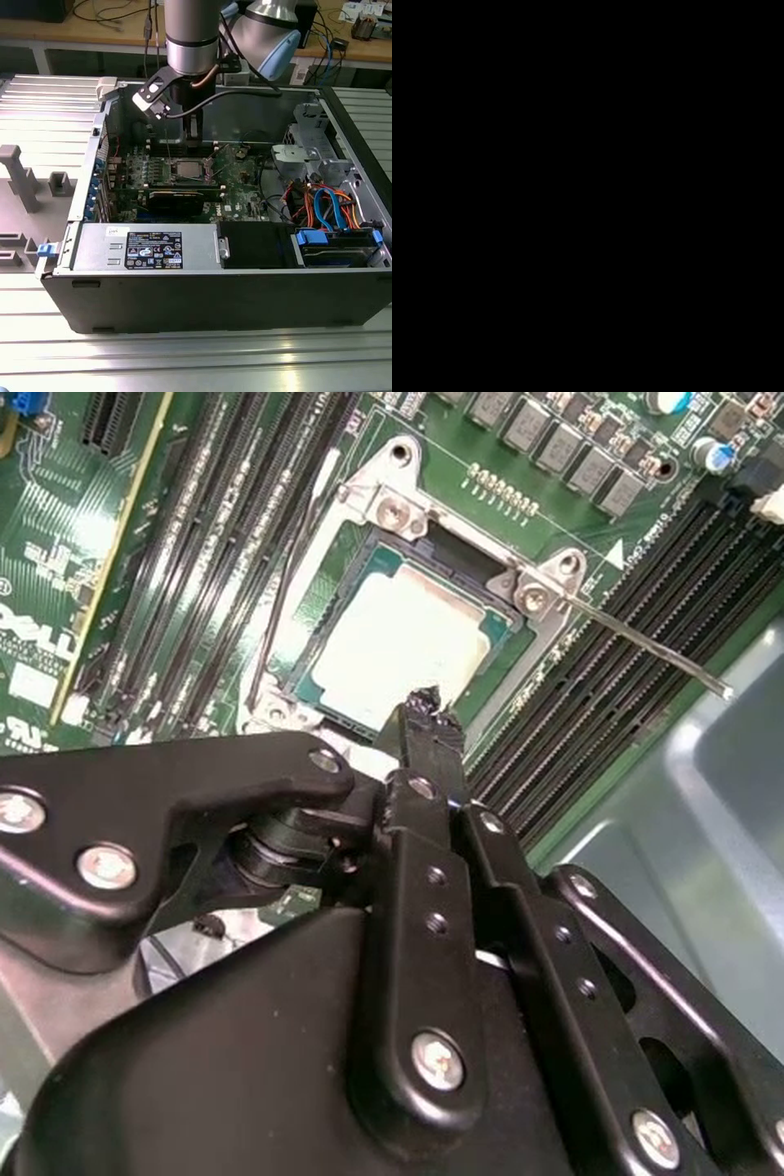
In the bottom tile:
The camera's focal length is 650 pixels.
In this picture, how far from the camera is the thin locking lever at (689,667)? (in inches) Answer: 7.7 inches
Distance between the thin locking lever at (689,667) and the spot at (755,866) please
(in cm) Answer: 6.3 centimetres
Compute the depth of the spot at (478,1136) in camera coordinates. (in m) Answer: 0.066 metres
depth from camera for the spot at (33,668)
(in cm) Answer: 19.7 centimetres
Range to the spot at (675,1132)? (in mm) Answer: 70 millimetres
